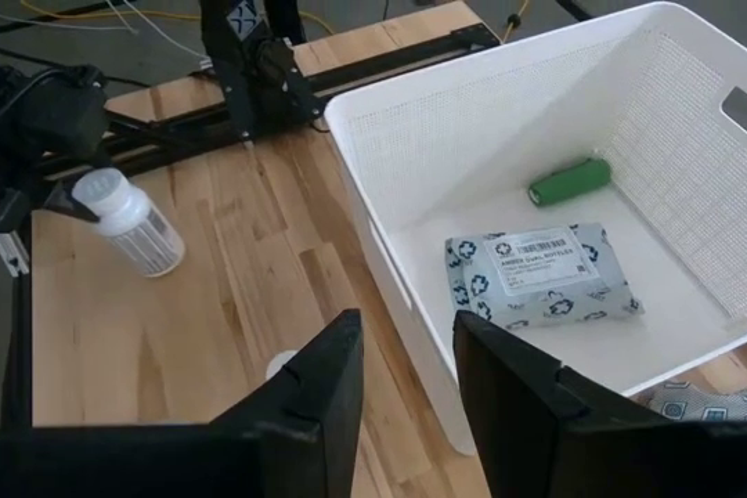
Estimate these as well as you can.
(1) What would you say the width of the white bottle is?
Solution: Around 0.059 m.
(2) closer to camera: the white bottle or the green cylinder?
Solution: The white bottle.
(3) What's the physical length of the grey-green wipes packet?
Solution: Around 0.177 m.
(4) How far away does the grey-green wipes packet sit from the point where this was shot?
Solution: Around 0.469 m.
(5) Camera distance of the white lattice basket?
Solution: Around 0.478 m.
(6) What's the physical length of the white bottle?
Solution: Around 0.141 m.
